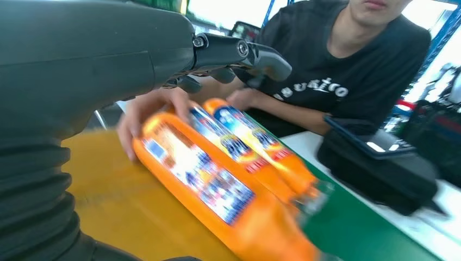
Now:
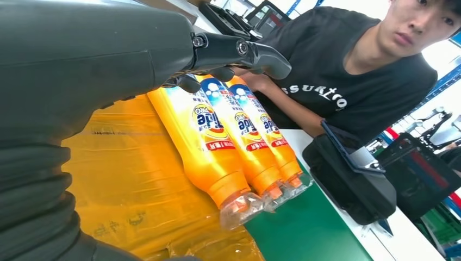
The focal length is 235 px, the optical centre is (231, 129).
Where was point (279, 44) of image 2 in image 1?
hidden
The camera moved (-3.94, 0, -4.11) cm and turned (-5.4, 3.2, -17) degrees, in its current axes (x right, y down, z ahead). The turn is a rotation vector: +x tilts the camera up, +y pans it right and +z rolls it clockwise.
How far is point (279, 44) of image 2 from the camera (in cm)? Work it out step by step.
Same point in image 1: hidden, so can't triangulate
Depth ≈ 76.1 cm
